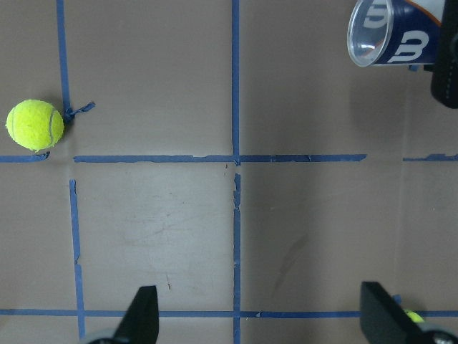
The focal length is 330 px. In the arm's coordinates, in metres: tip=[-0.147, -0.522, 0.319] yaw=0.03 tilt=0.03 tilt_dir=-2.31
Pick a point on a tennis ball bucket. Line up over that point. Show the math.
Tennis ball bucket: pixel (390, 31)
Going straight down, the gripper lands at: (244, 184)
Error right in the image ≈ 0.137 m
Error up in the image ≈ 0.168 m
Image right, in the arm's axes = (cos(yaw), sin(yaw)) = (cos(0.03), sin(0.03)) = (1.000, 0.030)
Image up, in the arm's axes = (-sin(yaw), cos(yaw)) = (-0.030, 1.000)
Move = error right × image right + error up × image up = 0.137 × (1.000, 0.030) + 0.168 × (-0.030, 1.000) = (0.132, 0.172) m
Goal = tip + move = (-0.147, -0.522) + (0.132, 0.172) = (-0.015, -0.350) m
Length of the move = √(0.132² + 0.172²) = 0.217 m
Lined up before moving (within 0.02 m)? 0.217 ≥ 0.02, so no
